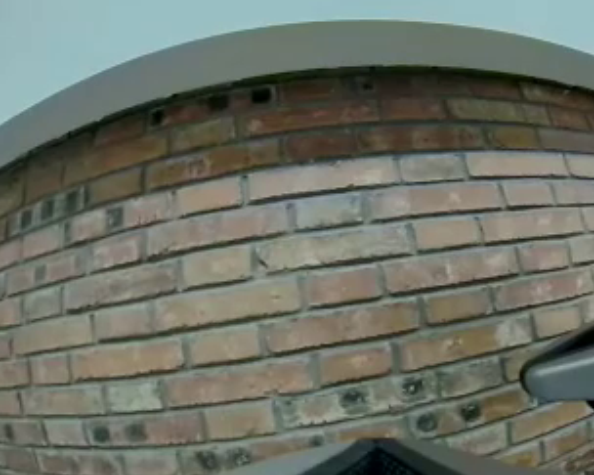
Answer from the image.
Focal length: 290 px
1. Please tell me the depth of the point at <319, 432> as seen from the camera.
14.9 inches
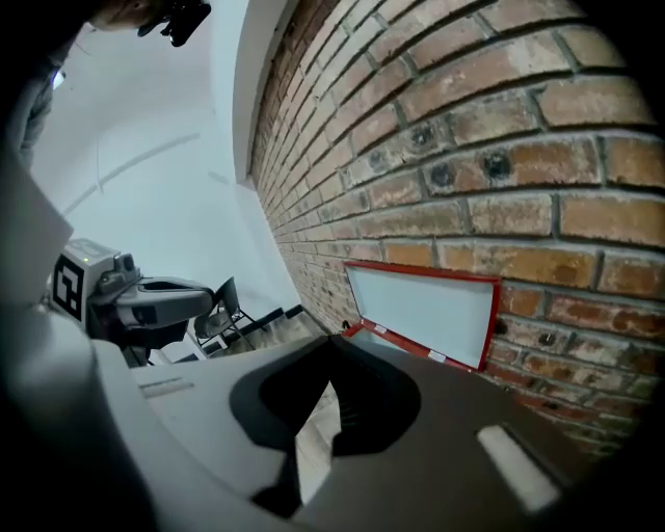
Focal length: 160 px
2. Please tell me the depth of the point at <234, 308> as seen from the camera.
43.0 inches
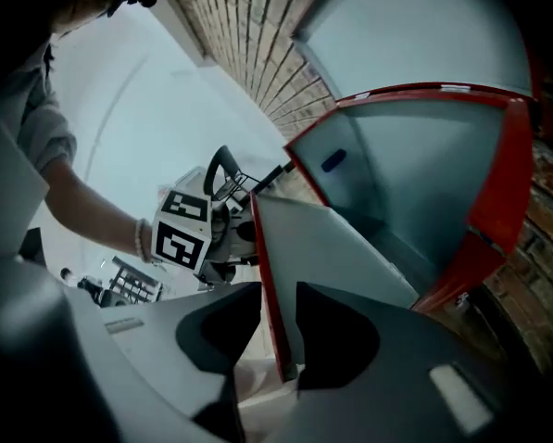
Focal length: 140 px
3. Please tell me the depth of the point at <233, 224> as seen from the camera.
8.2 inches
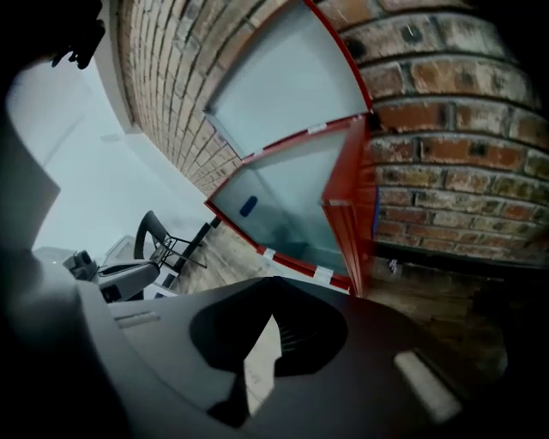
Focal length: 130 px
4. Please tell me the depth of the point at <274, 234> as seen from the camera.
19.6 inches
